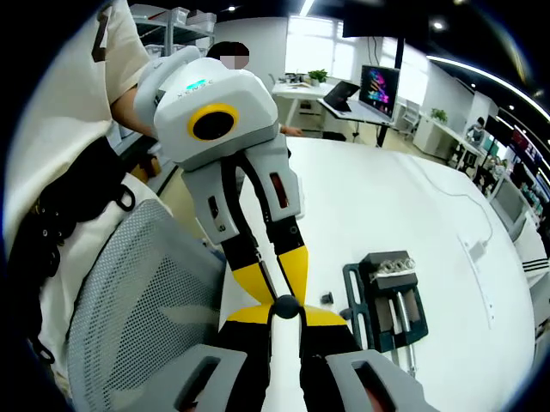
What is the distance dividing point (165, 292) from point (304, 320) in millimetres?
190

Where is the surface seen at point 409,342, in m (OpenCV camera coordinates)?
(0.161, 0.161, 0.150)

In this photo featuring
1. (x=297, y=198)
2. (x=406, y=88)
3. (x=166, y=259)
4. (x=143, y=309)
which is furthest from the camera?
(x=406, y=88)

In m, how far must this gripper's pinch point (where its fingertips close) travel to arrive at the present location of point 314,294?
0.138

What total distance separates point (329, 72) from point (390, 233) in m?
4.284

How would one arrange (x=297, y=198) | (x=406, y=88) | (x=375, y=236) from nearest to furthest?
1. (x=297, y=198)
2. (x=375, y=236)
3. (x=406, y=88)

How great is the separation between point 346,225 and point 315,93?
1883mm

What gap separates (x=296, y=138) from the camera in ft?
2.016

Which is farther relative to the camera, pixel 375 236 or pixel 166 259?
pixel 375 236

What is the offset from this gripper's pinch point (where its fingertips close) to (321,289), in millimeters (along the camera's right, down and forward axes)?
(52, 45, 127)

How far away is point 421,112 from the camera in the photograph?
272.3 cm

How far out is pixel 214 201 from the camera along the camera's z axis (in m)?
0.124

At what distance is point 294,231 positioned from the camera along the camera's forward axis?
12.3cm

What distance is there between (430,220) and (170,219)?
559mm

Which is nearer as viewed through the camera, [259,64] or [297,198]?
[297,198]

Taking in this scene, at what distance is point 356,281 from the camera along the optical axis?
26.0 cm

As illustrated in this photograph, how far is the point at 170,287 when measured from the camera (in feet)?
0.627

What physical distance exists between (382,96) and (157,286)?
3.097 feet

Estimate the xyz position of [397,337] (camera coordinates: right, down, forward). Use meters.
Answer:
(0.153, 0.161, 0.170)

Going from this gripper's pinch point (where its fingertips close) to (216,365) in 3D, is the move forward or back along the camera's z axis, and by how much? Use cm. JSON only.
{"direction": "back", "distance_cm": 7.6}

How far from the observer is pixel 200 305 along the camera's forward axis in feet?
0.751

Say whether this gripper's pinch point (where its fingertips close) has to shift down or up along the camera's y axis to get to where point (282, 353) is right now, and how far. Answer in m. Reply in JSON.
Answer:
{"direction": "down", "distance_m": 0.112}

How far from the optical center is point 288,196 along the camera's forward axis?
0.123 metres

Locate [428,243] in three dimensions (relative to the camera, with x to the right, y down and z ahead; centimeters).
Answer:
(32.9, 5.8, 31.7)

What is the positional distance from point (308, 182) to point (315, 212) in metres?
0.100

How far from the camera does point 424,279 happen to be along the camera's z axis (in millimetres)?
257

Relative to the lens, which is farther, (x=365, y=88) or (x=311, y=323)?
(x=365, y=88)
